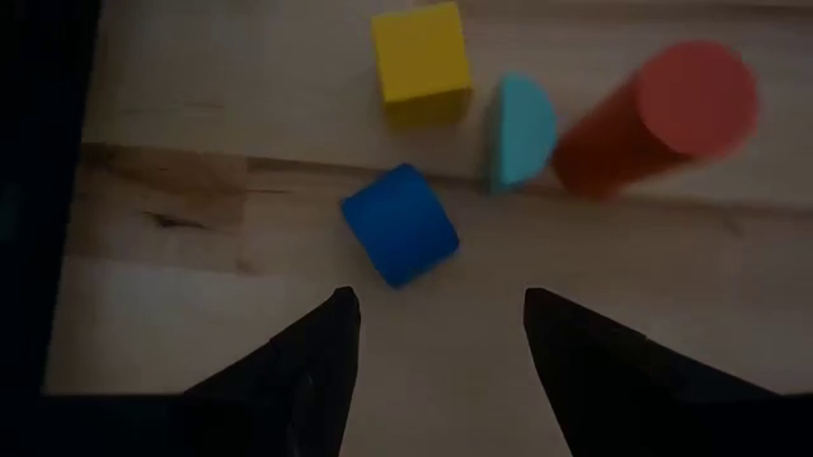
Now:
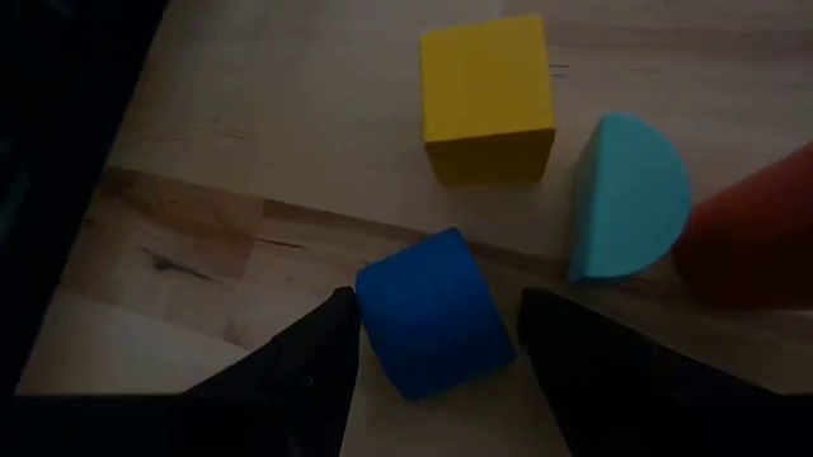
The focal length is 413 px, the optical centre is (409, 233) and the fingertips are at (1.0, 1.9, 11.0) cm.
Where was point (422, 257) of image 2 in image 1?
[389, 189]
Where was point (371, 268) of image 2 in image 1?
[350, 201]
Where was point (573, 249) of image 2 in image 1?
[491, 171]
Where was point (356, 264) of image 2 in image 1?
[335, 200]
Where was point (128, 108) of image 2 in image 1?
[93, 88]
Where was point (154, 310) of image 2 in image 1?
[166, 260]
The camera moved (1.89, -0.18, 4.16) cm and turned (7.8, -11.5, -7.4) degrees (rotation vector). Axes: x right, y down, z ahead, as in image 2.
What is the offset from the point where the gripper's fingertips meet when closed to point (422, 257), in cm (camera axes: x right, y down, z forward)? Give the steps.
In image 1: (389, 189)
Lens distortion: small
Without the rotation = (389, 189) rotated by (-7.8, 11.5, 7.4) degrees = (474, 248)
Shift in x = 474 - 422 = 52 px
Pixels from centre = 474 - 409 = 65 px
Depth = (focal length * move right - pixels from centre * move ahead) / shift = (413 * 1.89 - 65 * 4.16) / 52 = (780.57 - 270.4) / 52 = 510.17 / 52 = 9.8 cm
Right of the camera = (x - centre x) * depth / focal length = (422 - 409) * 9.8 / 413 = 0.3 cm
Down from the camera = (y - centre y) * depth / focal length = (257 - 233) * 9.8 / 413 = 0.6 cm
Offset = (right, down, depth) - fingertips = (0.3, 0.6, 9.8) - (1.0, 1.9, 11.0) = (-0.7, -1.3, -1.2) cm
Is that point where the fingertips would close? maybe
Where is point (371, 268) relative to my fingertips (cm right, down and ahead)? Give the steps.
In image 1: (350, 201)
Lens distortion: small
Without the rotation = (350, 201) rotated by (-7.8, 11.5, 7.4) degrees = (434, 255)
Shift in x = 434 - 371 = 63 px
Pixels from centre = 434 - 409 = 25 px
Depth = (focal length * move right - pixels from centre * move ahead) / shift = (413 * 1.89 - 25 * 4.16) / 63 = (780.57 - 104) / 63 = 676.57 / 63 = 10.7 cm
Right of the camera = (x - centre x) * depth / focal length = (371 - 409) * 10.7 / 413 = -1.0 cm
Down from the camera = (y - centre y) * depth / focal length = (268 - 233) * 10.7 / 413 = 0.9 cm
Offset = (right, down, depth) - fingertips = (-1.0, 0.9, 10.7) - (1.0, 1.9, 11.0) = (-2.0, -1.0, -0.3) cm
Is that point where the fingertips would close? maybe
